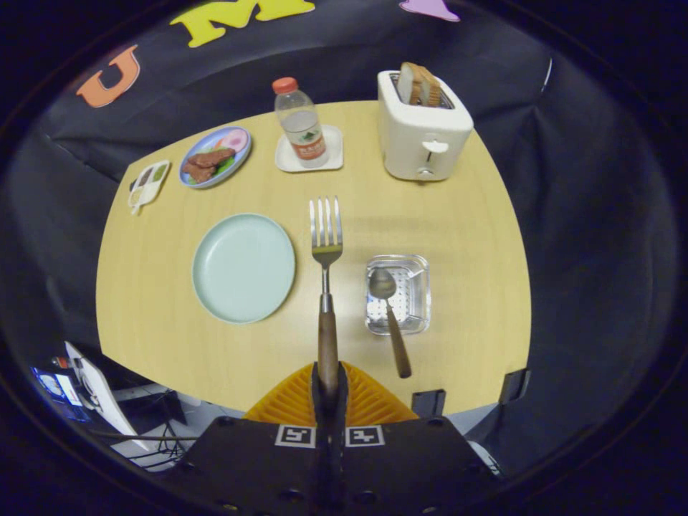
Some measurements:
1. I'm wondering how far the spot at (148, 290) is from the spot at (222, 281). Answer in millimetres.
238 mm
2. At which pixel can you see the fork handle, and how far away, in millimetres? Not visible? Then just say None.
(328, 344), 124 mm
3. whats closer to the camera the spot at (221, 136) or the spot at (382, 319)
the spot at (382, 319)
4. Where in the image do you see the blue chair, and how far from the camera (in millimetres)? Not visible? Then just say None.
None
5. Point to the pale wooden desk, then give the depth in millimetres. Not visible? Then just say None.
(155, 337), 352 mm
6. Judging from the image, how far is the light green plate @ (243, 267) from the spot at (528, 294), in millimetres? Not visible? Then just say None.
514 mm
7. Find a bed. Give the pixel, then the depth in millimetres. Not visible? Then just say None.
None
